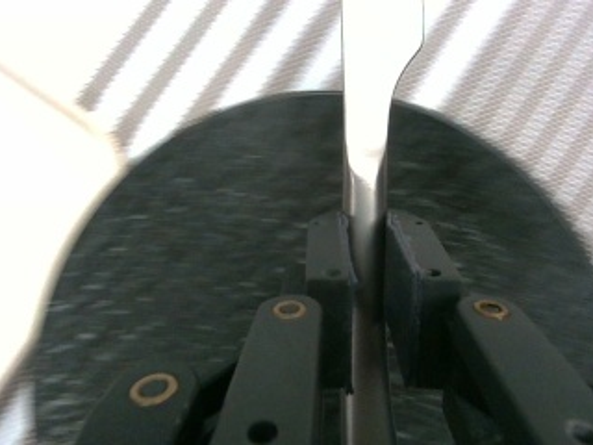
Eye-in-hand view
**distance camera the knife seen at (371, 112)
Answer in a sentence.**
I'd estimate 0.096 m.

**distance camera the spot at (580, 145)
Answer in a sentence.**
I'd estimate 0.156 m.

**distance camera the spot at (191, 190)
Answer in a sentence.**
I'd estimate 0.156 m.

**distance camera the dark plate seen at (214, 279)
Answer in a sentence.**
I'd estimate 0.157 m.

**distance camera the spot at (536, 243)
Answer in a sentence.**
I'd estimate 0.136 m.

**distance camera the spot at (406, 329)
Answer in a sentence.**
I'd estimate 0.077 m.

